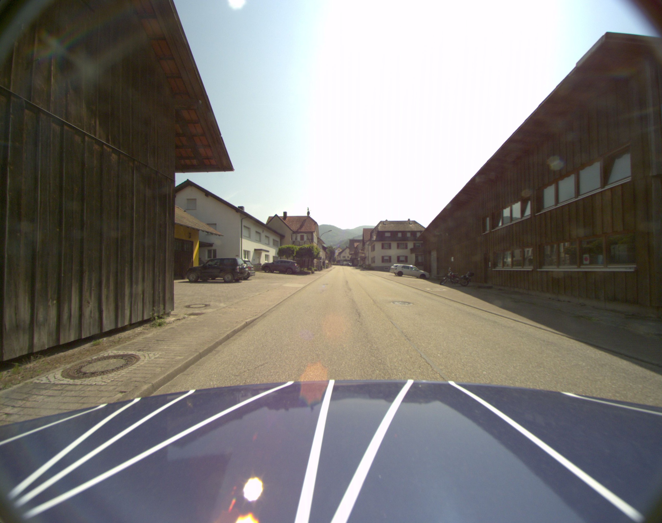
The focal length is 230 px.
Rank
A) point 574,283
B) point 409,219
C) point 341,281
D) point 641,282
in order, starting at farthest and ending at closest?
point 409,219 > point 341,281 > point 574,283 > point 641,282

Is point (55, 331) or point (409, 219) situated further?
point (409, 219)

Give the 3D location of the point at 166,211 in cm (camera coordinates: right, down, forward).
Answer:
(-411, -131, 577)

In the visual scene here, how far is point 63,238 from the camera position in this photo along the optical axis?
360cm

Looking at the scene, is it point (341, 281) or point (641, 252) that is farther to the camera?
point (341, 281)

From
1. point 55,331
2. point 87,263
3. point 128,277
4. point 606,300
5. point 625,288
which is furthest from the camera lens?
point 606,300

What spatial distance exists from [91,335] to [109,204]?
237 cm

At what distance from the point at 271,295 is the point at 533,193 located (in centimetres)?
1284

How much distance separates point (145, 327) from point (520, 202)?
51.4 ft

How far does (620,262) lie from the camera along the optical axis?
7.02 m

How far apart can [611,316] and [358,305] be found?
293 inches

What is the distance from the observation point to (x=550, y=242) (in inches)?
366

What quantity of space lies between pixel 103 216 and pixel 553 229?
1377 cm

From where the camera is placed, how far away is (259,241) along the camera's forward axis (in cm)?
3222

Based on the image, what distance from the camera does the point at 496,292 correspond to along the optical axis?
13.3 m

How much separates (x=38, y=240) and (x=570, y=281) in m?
13.6

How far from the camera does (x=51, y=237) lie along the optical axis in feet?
11.3

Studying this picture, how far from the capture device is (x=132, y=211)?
4.81 m

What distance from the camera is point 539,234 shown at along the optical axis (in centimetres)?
993

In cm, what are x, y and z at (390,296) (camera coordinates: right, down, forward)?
(289, 158, 1148)

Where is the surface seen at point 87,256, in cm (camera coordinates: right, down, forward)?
(-421, -13, 400)

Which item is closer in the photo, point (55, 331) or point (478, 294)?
point (55, 331)

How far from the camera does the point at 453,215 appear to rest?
902 inches
